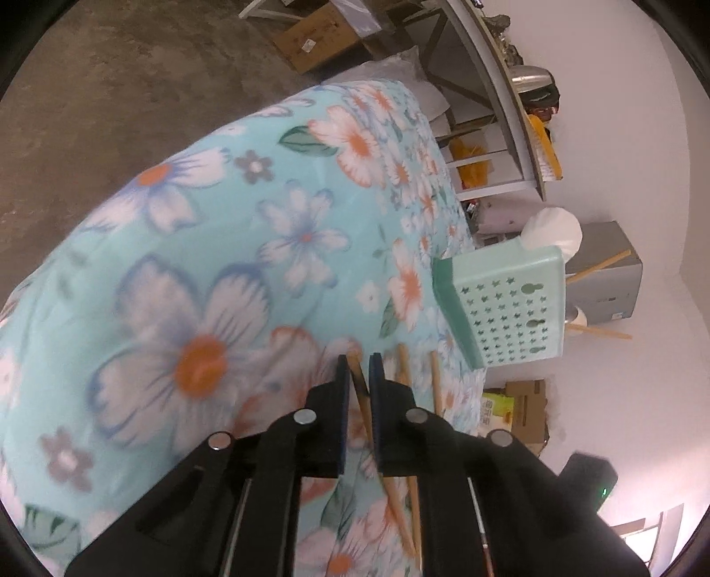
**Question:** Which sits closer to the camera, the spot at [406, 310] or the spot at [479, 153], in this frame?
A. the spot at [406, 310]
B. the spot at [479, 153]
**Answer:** A

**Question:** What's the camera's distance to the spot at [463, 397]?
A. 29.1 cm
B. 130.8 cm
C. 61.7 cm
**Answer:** A

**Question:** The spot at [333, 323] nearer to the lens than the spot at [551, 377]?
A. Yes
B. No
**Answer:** A

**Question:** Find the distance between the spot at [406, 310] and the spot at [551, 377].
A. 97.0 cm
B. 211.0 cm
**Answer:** B

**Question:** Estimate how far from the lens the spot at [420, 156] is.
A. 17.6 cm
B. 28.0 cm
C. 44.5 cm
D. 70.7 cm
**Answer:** B

